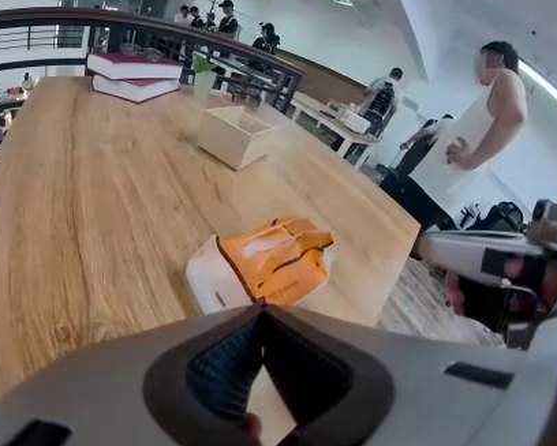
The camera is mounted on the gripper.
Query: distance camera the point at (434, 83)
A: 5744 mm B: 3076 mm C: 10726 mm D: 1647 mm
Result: B
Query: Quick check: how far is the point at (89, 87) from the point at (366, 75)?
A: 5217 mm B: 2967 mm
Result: A
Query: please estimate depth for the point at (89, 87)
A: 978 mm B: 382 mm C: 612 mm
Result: B
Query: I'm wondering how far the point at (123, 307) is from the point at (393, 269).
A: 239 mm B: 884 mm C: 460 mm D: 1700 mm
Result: C
